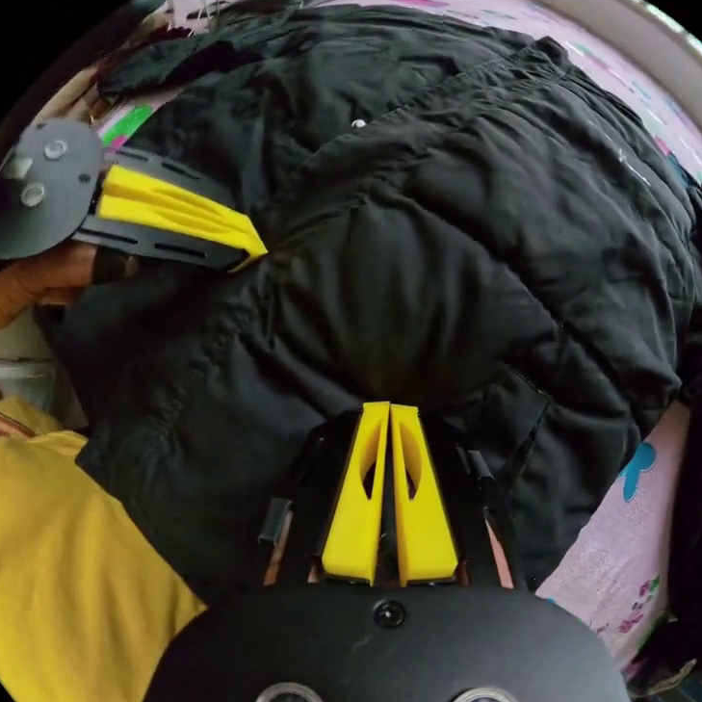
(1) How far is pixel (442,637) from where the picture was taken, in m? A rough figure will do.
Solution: Roughly 0.03 m from the viewpoint.
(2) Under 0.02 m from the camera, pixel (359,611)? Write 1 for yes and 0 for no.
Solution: 0
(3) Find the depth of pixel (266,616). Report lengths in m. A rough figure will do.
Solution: Around 0.03 m.
